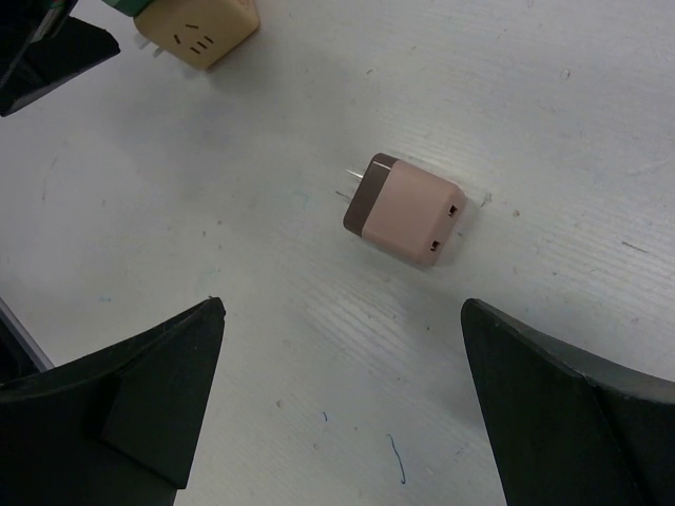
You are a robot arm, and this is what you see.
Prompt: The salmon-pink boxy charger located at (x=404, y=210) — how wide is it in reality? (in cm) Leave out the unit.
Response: 4.8

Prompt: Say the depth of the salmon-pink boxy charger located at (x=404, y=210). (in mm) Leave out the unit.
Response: 188

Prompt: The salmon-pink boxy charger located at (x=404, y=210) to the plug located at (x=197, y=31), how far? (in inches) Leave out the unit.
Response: 7.1

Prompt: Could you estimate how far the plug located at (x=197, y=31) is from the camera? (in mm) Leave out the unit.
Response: 254

